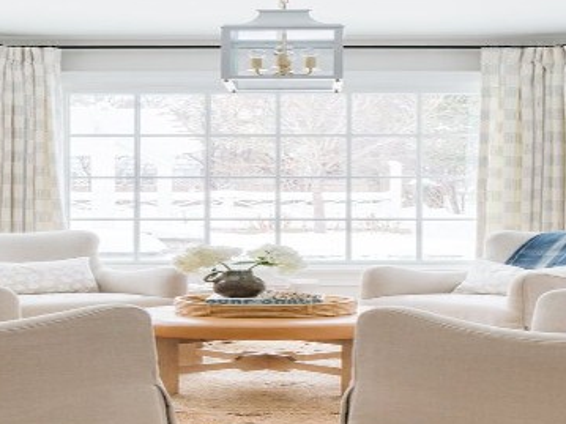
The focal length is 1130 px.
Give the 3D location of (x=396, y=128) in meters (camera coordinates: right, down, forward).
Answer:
(0.84, -0.62, 8.38)

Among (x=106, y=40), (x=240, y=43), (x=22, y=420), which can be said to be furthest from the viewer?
(x=106, y=40)

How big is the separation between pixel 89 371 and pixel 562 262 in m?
3.33

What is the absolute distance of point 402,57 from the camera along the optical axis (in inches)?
323

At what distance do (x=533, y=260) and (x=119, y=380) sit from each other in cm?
337

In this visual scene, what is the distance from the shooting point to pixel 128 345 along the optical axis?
3.75 metres

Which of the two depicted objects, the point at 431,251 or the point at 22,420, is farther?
the point at 431,251

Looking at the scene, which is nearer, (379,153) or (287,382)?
(287,382)

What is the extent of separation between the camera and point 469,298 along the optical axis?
6036mm

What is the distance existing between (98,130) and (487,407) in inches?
210

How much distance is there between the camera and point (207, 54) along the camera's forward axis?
819 centimetres

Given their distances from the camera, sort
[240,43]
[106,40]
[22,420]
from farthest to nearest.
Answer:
[106,40]
[240,43]
[22,420]

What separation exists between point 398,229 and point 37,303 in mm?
3252

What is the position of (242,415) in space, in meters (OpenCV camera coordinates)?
(-0.17, 0.83, 4.68)

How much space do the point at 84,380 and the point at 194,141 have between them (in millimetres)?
4809

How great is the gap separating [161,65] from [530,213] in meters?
2.84

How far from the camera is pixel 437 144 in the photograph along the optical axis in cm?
840

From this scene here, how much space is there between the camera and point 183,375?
577 cm

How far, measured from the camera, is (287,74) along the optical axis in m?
5.02

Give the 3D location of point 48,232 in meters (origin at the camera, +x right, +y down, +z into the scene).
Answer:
(-1.47, 0.13, 7.10)

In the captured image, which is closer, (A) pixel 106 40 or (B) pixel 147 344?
(B) pixel 147 344

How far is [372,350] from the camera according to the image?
375cm

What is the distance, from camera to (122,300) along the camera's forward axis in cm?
627
